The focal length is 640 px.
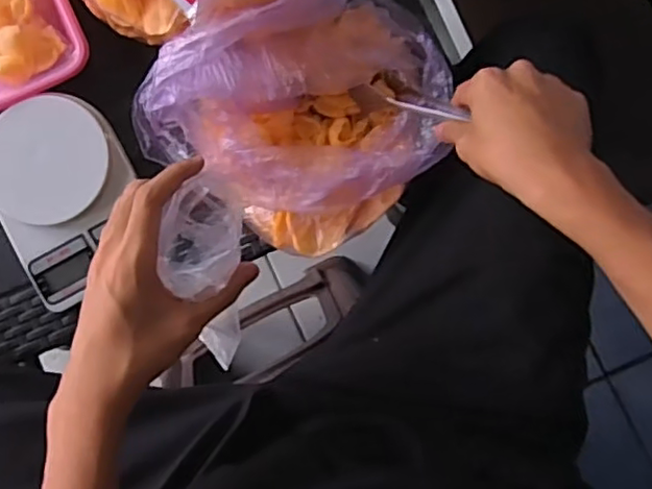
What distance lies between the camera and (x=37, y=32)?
53.0 cm

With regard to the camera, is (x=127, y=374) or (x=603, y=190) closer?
(x=127, y=374)

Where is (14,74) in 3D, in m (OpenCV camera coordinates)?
(-0.285, -0.155, 0.533)

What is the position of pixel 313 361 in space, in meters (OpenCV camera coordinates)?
(-0.013, 0.087, 0.504)

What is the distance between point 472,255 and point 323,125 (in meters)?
0.167

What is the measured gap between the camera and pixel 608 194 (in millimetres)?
395

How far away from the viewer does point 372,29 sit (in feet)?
1.751

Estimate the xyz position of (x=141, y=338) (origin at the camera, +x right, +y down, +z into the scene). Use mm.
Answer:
(-106, 53, 360)

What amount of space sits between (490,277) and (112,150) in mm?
327

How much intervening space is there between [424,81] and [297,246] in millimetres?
172

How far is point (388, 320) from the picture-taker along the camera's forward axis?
50.7 centimetres

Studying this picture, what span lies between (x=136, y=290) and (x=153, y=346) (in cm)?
3.4

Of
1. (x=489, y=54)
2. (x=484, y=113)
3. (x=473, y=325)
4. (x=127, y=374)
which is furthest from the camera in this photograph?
(x=489, y=54)

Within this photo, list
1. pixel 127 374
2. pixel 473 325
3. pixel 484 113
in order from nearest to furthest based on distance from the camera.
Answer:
pixel 127 374, pixel 484 113, pixel 473 325

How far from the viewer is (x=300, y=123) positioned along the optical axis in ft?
1.846

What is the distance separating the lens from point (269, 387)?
0.492 m

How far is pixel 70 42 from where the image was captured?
21.34 inches

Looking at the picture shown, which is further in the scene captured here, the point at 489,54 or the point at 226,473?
the point at 489,54

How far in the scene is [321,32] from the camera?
535 millimetres

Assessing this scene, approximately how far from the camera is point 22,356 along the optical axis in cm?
56.9

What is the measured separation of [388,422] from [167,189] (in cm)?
21.9

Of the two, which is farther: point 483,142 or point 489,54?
point 489,54

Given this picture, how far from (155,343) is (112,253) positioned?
57 mm
